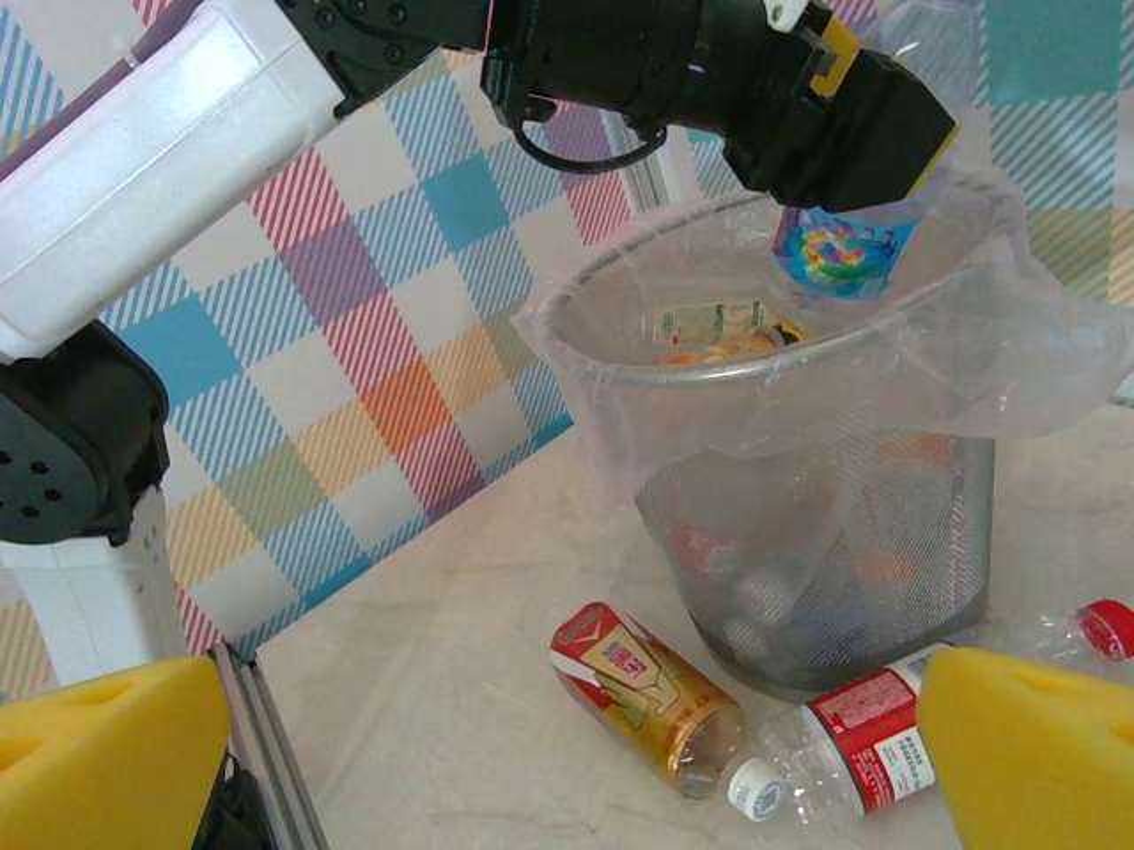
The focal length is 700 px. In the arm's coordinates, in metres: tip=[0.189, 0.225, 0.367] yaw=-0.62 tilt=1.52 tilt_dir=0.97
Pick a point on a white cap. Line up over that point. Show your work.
White cap: at (757, 788)
Where the gripper would land: below the picture
Error right in the picture ≈ 0.007 m
Error up in the picture ≈ 0.174 m
Picture right, in the arm's axes = (cos(yaw), sin(yaw)) = (cos(-0.62), sin(-0.62)) = (0.814, -0.581)
Picture up, in the arm's axes = (-sin(yaw), cos(yaw)) = (0.581, 0.814)
Move = error right * picture right + error up * picture up = 0.007 * (0.814, -0.581) + 0.174 * (0.581, 0.814) = (0.107, 0.138) m
Goal = tip + move = (0.189, 0.225) + (0.107, 0.138) = (0.296, 0.363) m
Length of the move = sqrt(0.107^2 + 0.138^2) = 0.175 m
Lined up already (within 0.02 m)? 0.175 >= 0.02, so no
